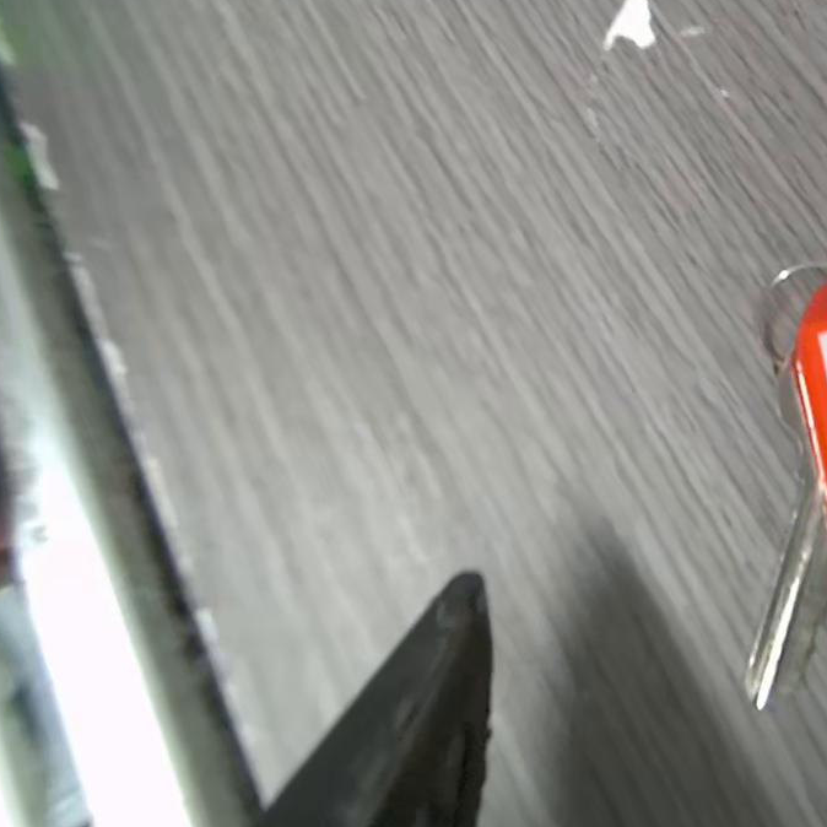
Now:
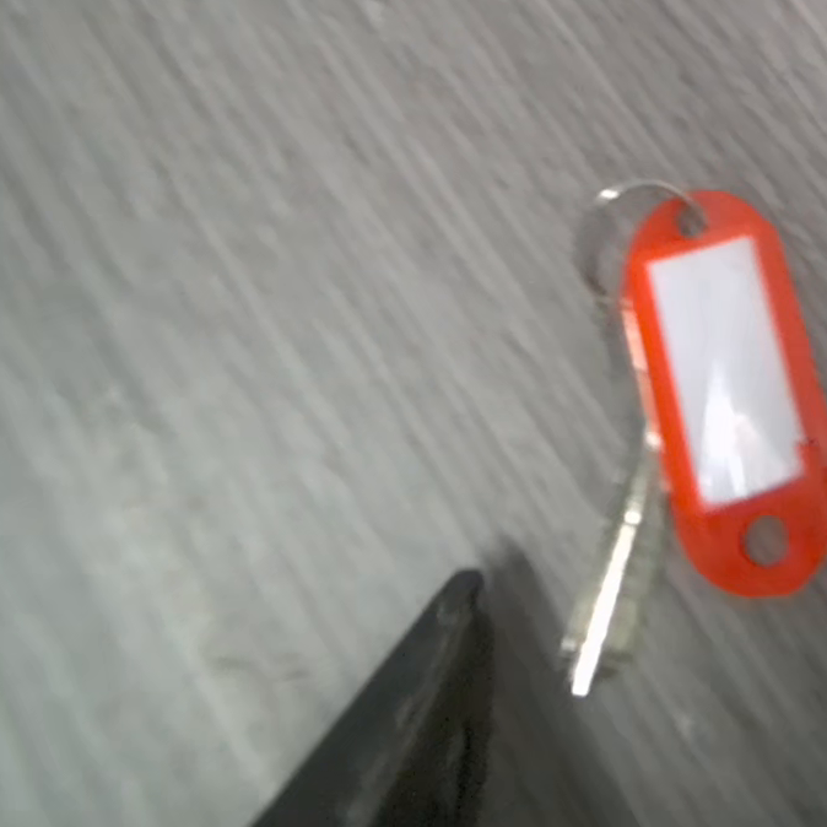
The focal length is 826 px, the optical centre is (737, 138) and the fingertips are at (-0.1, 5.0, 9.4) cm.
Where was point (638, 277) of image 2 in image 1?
[809, 346]
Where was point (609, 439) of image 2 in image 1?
[784, 486]
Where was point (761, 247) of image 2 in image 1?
out of view
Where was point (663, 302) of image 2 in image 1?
out of view
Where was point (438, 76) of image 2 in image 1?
[642, 171]
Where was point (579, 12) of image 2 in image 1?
[756, 115]
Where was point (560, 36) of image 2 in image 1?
[740, 136]
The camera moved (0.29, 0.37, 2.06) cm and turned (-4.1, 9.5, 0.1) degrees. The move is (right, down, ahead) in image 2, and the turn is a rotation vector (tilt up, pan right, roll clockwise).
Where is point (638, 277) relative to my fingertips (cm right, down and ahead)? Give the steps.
Same point in image 1: (809, 346)
Lens distortion: small
Corrected for the turn = (809, 346) rotated by (4.1, -9.5, -0.1) degrees = (672, 284)
Parallax in x = 672 - 638 = 34 px
Pixels from centre = 672 - 737 = -65 px
Depth = (focal length * move right - pixels from centre * move ahead) / parallax = (826 * 0.29 - (-65) * 2.06) / 34 = (239.54 - (-133.9)) / 34 = 373.44 / 34 = 11.0 cm
Right of the camera ≈ -1.3 cm
Down from the camera ≈ 1.7 cm
From the fingertips = (right, down, depth) - fingertips = (-1.3, 1.7, 11.0) - (-0.1, 5.0, 9.4) = (-1.2, -3.3, 1.6) cm
Would the fingertips close on that exact spot? no
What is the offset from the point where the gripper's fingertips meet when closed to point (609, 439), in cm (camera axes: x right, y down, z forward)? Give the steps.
Same point in image 1: (784, 486)
Lens distortion: small
Corrected for the turn = (784, 486) rotated by (4.1, -9.5, -0.1) degrees = (648, 420)
Parallax in x = 648 - 609 = 39 px
Pixels from centre = 648 - 737 = -89 px
Depth = (focal length * move right - pixels from centre * move ahead) / parallax = (826 * 0.29 - (-89) * 2.06) / 39 = (239.54 - (-183.34)) / 39 = 422.88 / 39 = 10.8 cm
Right of the camera ≈ -1.7 cm
Down from the camera ≈ 3.7 cm
From the fingertips = (right, down, depth) - fingertips = (-1.7, 3.7, 10.8) - (-0.1, 5.0, 9.4) = (-1.6, -1.3, 1.4) cm
Would the fingertips close on that exact spot? no
